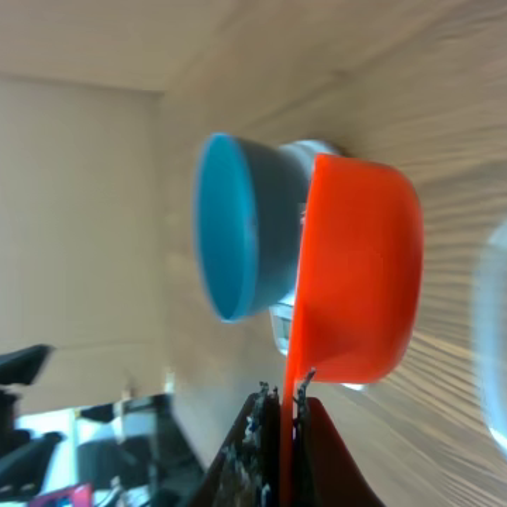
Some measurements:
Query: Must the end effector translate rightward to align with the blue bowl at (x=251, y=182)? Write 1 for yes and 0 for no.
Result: 0
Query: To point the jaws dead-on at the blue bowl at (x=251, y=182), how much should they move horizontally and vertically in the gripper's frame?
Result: 3.5 cm to the left, then 2.3 cm down
